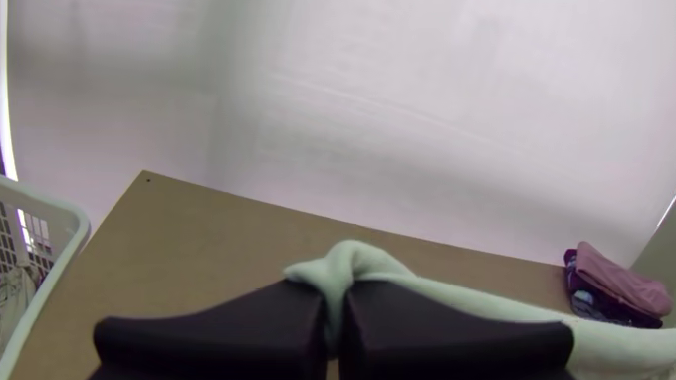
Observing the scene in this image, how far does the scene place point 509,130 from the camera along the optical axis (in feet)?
1.921

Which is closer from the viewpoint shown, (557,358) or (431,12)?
(557,358)

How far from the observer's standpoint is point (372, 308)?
0.216 ft

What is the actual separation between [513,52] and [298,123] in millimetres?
395

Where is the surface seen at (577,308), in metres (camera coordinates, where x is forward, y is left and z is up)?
(0.572, -0.514, -0.257)

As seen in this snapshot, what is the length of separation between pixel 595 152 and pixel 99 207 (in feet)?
3.656

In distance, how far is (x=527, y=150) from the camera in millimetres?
611

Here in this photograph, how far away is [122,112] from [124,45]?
0.406ft

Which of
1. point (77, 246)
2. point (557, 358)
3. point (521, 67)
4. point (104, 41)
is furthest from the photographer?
point (521, 67)

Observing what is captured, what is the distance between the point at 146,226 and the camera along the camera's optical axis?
0.440 metres

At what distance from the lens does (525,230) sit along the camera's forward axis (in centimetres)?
72.1

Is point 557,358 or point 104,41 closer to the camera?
point 557,358

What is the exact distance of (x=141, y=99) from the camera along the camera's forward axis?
50.7 centimetres

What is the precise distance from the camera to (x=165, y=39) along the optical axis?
1.506 feet

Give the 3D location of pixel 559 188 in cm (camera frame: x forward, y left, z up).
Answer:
(66.7, -50.3, 0.1)

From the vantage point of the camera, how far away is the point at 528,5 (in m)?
0.460

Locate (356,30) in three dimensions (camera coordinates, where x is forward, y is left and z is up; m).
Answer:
(0.482, -0.030, 0.242)

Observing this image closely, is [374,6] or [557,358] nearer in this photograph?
[557,358]

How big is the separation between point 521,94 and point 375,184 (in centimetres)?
32.3

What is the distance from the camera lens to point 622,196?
0.708m

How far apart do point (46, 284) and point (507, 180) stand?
0.796 m

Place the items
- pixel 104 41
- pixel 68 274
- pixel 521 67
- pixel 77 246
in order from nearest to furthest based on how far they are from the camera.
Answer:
pixel 68 274 < pixel 77 246 < pixel 104 41 < pixel 521 67

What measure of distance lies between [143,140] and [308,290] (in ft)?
1.930
